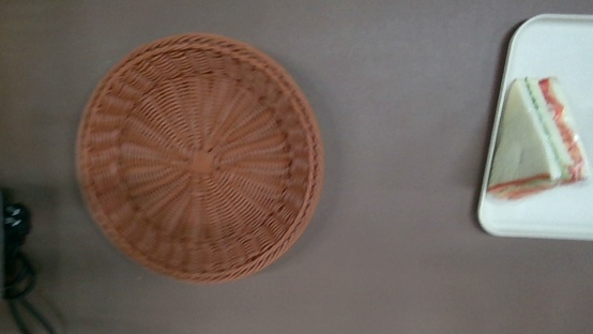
Q: If this photo were printed on thin paper and viewed from the back against a light, which side would the sandwich be on, right or left?
a. right
b. left
A: b
Q: If the image were cropped to keep only x < width / 2, would the part of the tray at [552, 214] be cut out?
a. yes
b. no
A: a
